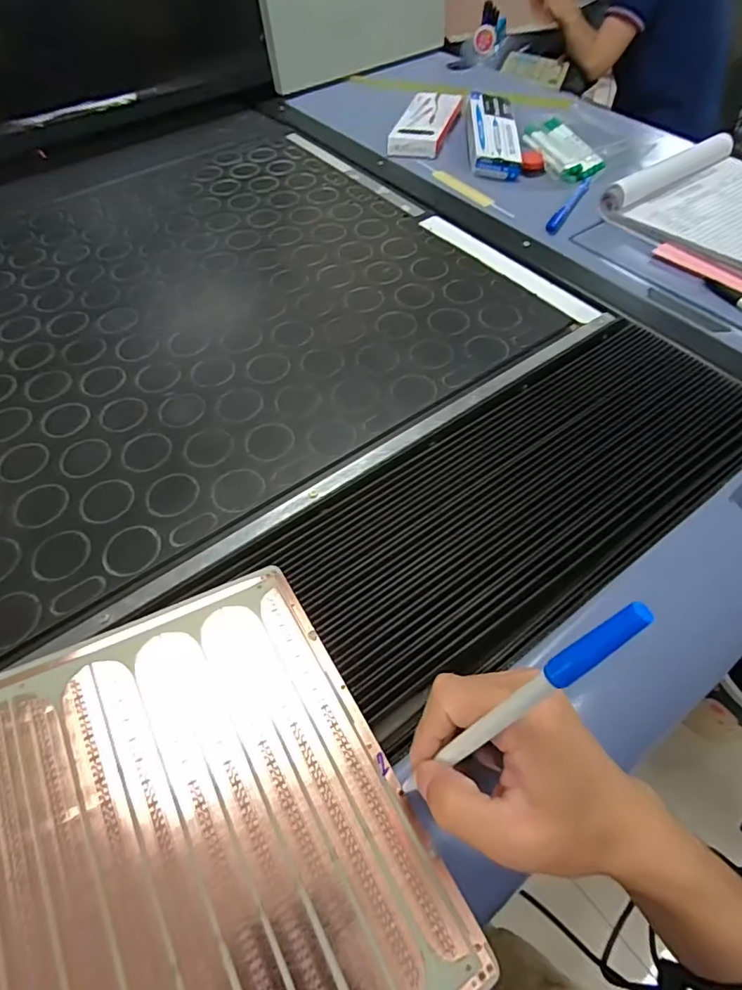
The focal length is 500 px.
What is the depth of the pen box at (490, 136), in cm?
72.8
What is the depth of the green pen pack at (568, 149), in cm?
72.5
